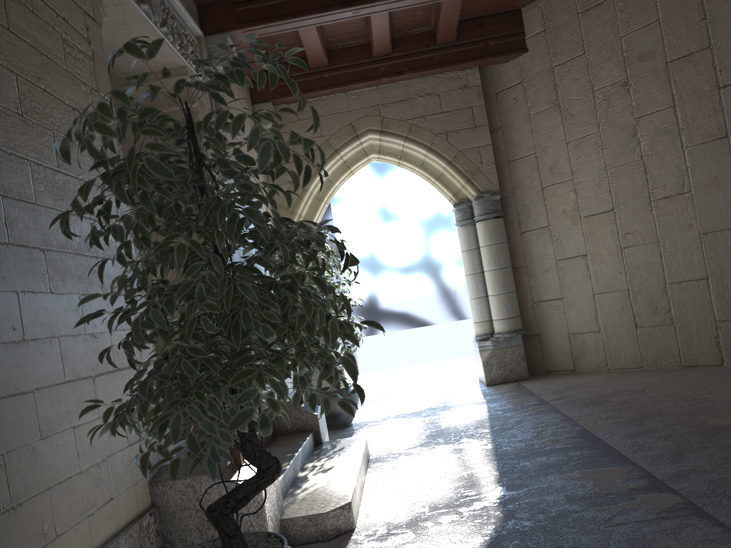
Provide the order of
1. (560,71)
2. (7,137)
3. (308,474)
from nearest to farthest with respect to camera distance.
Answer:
(7,137)
(308,474)
(560,71)

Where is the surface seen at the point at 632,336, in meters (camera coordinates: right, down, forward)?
(2.24, 0.28, 5.32)

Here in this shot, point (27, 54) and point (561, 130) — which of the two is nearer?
point (27, 54)

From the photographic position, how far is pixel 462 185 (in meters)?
5.95

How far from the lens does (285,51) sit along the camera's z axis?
18.9ft

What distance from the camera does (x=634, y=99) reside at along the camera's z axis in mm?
5080

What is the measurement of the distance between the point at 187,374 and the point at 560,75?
5106mm

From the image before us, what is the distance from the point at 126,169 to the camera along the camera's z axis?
1.41m

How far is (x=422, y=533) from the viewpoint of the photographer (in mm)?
2427

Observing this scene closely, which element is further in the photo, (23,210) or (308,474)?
(308,474)

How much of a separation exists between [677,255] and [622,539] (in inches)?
139

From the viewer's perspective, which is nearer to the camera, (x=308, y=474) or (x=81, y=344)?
(x=81, y=344)

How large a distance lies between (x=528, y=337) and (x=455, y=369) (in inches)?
64.2

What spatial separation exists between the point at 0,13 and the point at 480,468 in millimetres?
2708

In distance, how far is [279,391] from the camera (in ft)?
4.60

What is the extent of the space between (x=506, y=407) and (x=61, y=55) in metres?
3.60

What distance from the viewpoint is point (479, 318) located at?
19.8 feet

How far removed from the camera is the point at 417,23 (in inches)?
222

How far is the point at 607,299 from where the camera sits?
17.9ft

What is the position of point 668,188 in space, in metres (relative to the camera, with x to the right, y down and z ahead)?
(2.38, -0.90, 4.97)

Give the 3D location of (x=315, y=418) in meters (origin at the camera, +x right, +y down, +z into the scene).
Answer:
(-0.31, 0.71, 3.90)

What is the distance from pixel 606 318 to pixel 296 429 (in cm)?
303

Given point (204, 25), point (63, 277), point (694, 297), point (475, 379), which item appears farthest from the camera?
point (475, 379)
